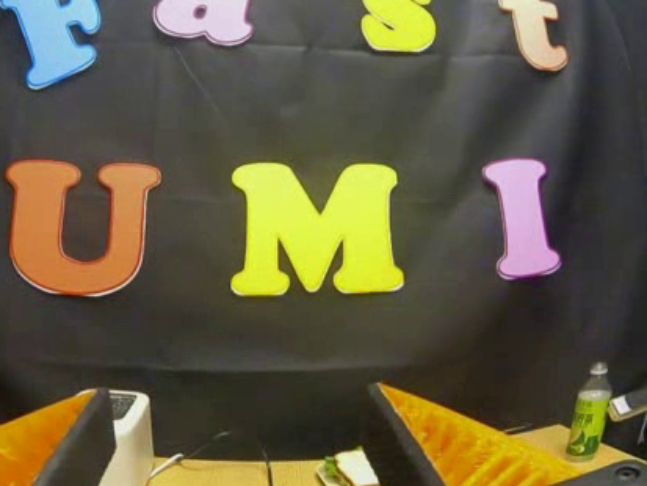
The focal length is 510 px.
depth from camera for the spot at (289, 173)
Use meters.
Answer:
1.076
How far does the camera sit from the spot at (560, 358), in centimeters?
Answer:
113.1
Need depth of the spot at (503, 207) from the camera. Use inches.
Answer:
45.5
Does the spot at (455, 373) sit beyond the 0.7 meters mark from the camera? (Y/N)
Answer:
Y
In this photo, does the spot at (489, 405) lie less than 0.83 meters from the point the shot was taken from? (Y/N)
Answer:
N
